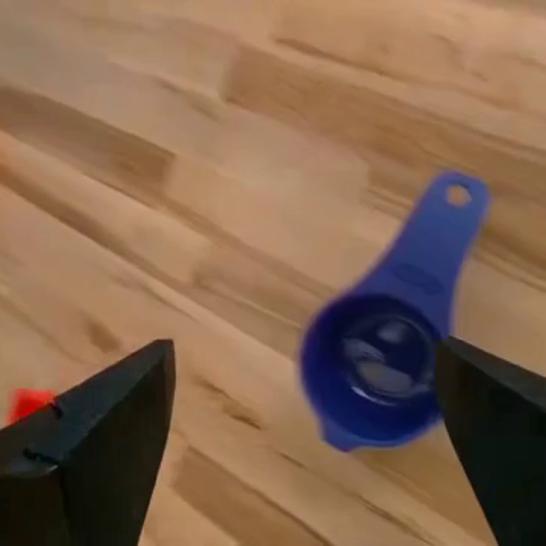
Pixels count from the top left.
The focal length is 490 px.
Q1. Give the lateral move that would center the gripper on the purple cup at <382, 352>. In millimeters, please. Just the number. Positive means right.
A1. +52

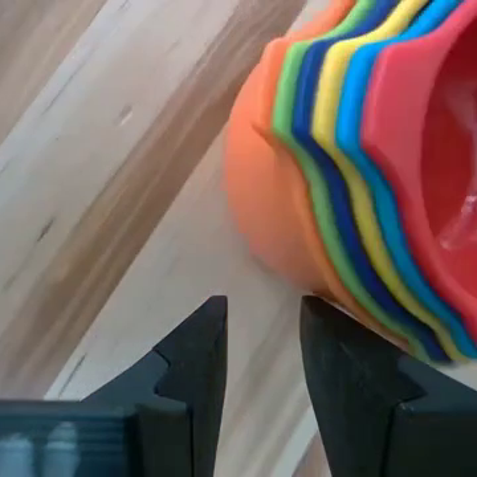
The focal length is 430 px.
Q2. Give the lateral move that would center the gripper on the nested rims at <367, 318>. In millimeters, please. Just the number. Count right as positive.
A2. +20

